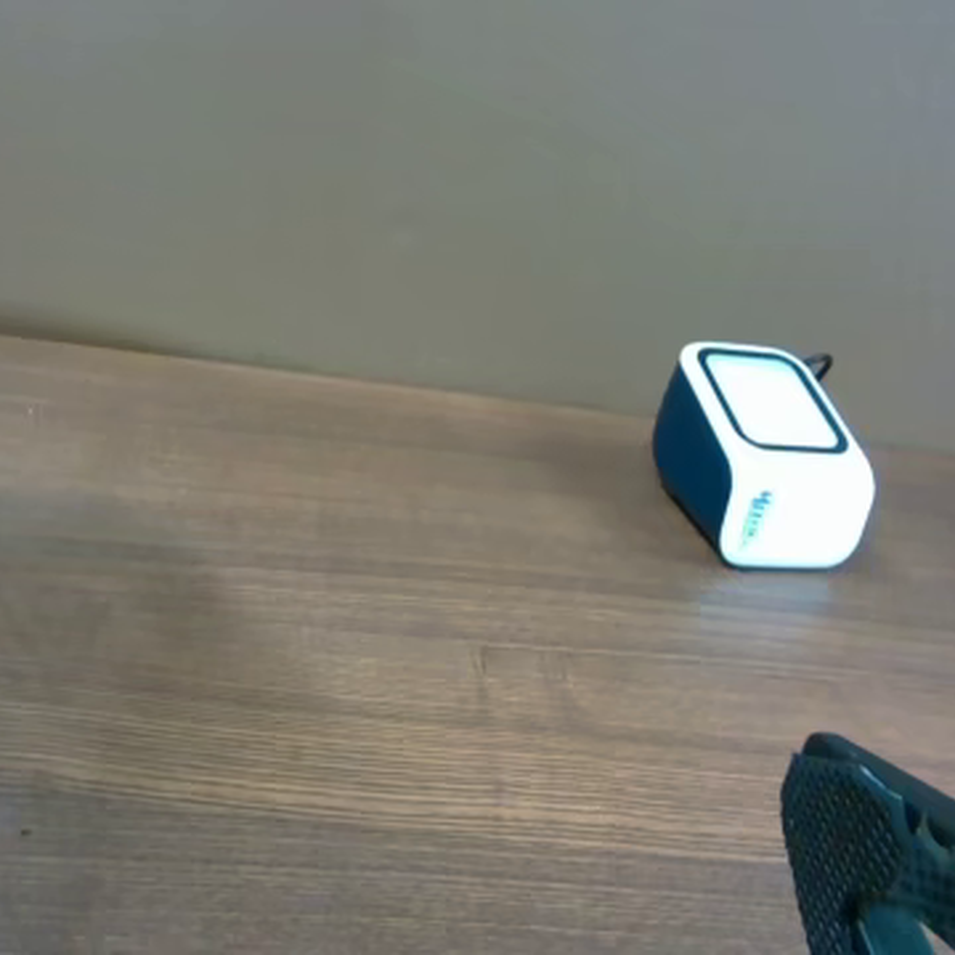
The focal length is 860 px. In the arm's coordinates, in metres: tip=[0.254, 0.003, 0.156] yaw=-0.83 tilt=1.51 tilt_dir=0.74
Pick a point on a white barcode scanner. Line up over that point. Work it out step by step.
White barcode scanner: pixel (765, 468)
Spot straight below the gripper: below the picture
Offset right in the picture: about 0.230 m
Offset up in the picture: about 0.336 m
Picture right, in the arm's axes = (cos(yaw), sin(yaw)) = (cos(-0.83), sin(-0.83)) = (0.675, -0.738)
Picture up, in the arm's axes = (-sin(yaw), cos(yaw)) = (0.738, 0.675)
Move = offset right * picture right + offset up * picture up = 0.230 * (0.675, -0.738) + 0.336 * (0.738, 0.675) = (0.403, 0.057) m
New position = tip + move = (0.254, 0.003) + (0.403, 0.057) = (0.657, 0.060) m
Distance to move = sqrt(0.403^2 + 0.057^2) = 0.407 m
Lined up already (within 0.02 m)? 0.407 >= 0.02, so no
